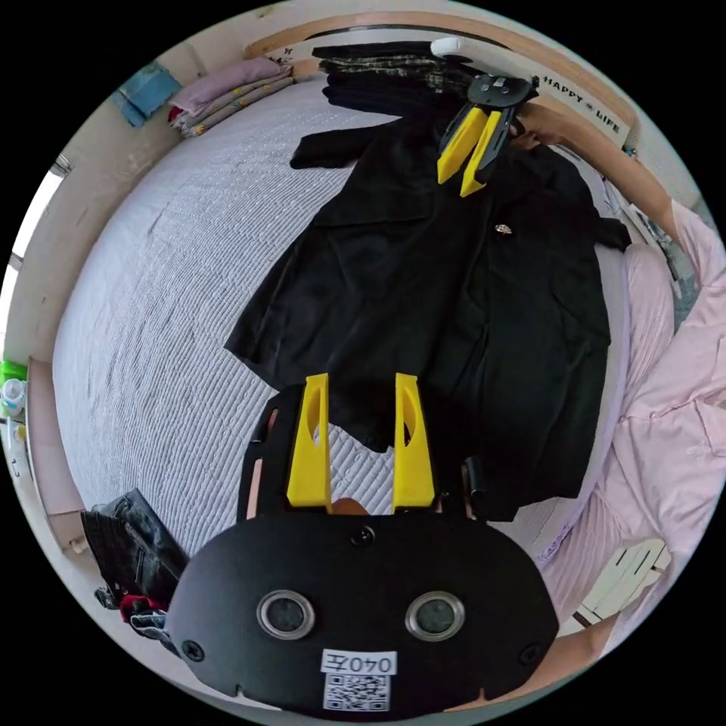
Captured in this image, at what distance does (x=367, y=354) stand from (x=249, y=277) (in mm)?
192

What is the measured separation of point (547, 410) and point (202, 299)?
0.461m

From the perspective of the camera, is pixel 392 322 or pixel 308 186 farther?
pixel 308 186

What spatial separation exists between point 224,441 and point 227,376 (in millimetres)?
77

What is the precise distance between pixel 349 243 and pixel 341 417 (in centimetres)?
19.6

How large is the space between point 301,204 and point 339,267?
0.157m

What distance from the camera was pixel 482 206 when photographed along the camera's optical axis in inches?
8.56

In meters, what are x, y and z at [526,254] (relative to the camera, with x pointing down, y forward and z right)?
(-0.150, 0.206, 0.206)

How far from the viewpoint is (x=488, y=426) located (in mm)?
182

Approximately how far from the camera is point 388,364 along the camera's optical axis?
197 millimetres

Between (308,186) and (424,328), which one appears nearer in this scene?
(424,328)

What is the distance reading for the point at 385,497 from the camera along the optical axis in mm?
185

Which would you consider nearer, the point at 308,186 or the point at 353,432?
the point at 353,432

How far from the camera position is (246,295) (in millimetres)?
236

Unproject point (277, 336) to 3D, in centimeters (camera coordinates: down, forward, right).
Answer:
(-3.5, 21.6, -9.8)

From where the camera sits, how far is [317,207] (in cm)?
25.4

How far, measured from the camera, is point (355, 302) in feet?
0.702

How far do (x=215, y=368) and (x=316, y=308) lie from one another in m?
0.148

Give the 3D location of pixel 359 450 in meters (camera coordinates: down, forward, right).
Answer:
(0.077, 0.195, -0.008)

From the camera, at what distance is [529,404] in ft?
0.595

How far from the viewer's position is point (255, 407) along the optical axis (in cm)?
21.1
